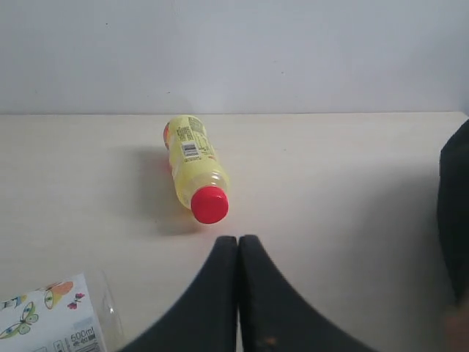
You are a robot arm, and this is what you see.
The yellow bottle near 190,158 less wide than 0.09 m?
yes
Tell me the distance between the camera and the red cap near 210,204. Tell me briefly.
Looks like 0.374 m.
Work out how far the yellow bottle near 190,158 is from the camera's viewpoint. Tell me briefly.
Estimated at 0.422 m.
